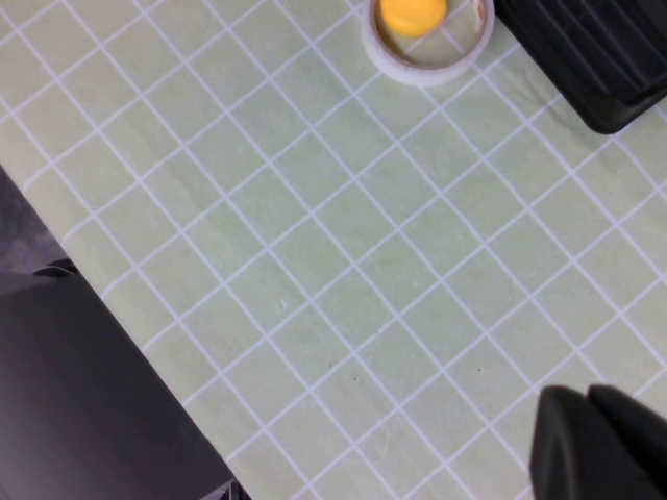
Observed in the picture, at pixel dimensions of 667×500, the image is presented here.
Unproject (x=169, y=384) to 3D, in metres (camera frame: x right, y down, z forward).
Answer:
(-0.110, 0.083, 0.433)

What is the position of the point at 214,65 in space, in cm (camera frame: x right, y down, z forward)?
(-8.5, -14.4, 46.0)

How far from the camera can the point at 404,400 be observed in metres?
0.431

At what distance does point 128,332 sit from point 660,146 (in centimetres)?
39.7

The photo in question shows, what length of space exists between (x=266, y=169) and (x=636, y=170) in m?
0.262

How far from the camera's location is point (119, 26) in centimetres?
46.3

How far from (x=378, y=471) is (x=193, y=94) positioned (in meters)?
0.294

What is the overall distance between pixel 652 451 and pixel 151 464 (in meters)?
0.812

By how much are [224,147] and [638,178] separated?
294mm

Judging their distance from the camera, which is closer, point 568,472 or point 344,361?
point 568,472

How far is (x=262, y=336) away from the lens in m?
0.436

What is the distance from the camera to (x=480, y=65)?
461 millimetres

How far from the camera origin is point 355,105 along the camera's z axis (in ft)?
1.499

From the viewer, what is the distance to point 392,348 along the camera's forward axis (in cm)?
43.5

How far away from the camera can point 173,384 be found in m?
0.432

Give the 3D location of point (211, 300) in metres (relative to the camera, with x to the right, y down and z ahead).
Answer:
(-0.084, 0.025, 0.439)

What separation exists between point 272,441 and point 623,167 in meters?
0.312

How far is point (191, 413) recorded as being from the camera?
0.431 metres

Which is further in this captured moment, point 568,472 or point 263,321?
point 263,321

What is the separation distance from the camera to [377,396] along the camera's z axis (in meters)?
0.432

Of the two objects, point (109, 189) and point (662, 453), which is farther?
point (109, 189)
